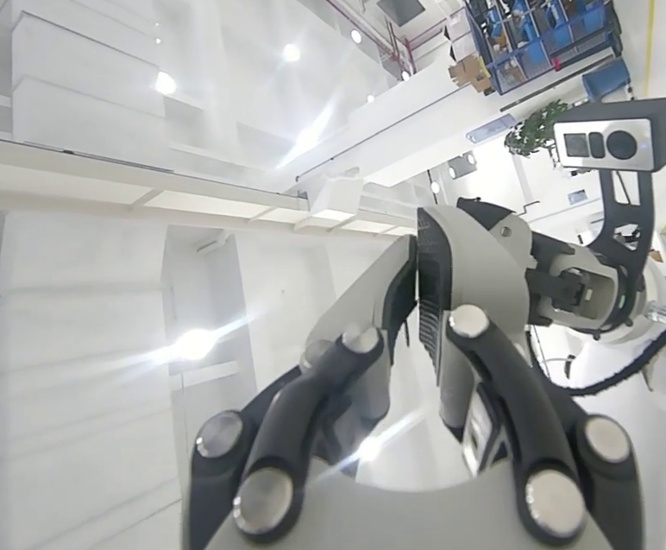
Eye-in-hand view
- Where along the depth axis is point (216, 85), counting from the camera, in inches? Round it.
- 194 in
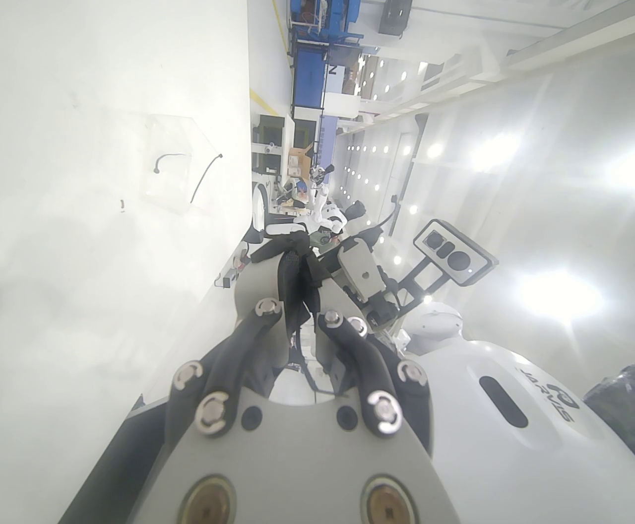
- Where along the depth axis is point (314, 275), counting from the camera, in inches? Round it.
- 5 in
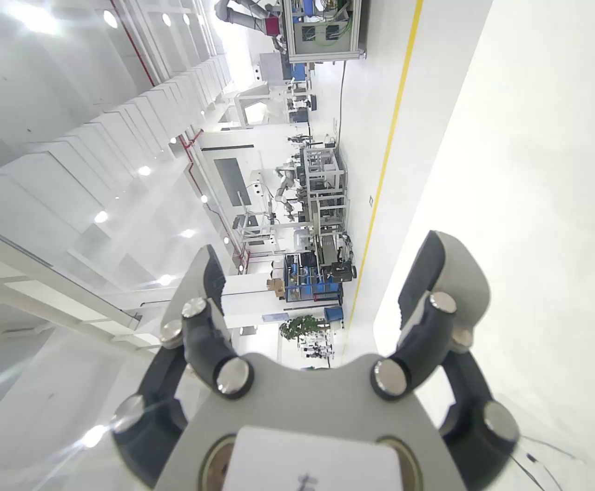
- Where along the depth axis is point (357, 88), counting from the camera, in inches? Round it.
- 116 in
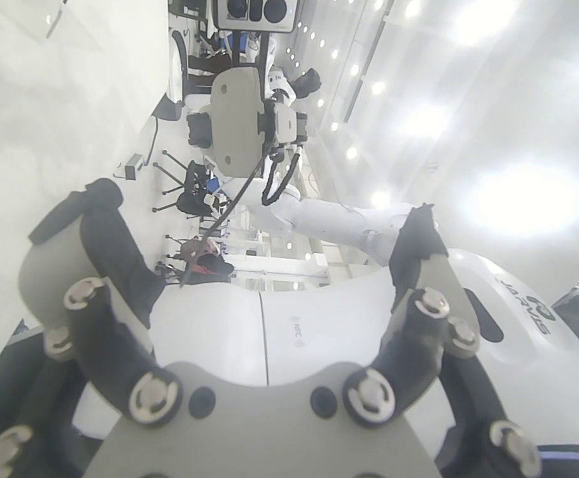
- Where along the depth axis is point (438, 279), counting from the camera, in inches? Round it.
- 4 in
